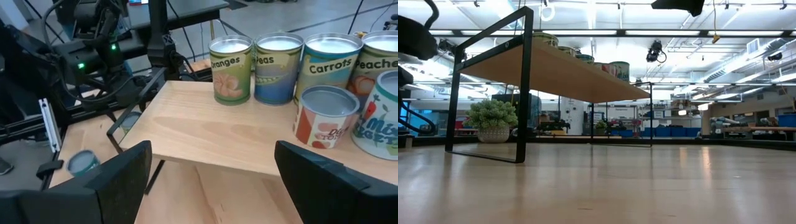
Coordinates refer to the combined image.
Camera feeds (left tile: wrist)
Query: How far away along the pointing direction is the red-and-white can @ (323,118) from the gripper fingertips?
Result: ~11.7 centimetres
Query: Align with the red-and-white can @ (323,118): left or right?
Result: right
